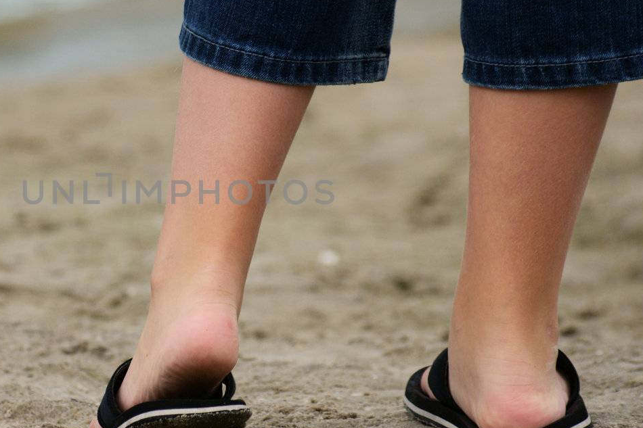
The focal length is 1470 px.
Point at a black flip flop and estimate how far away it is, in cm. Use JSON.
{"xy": [468, 427], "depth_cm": 91.4}
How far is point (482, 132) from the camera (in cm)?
87.6
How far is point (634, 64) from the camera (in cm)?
83.1
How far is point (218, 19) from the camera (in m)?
0.862
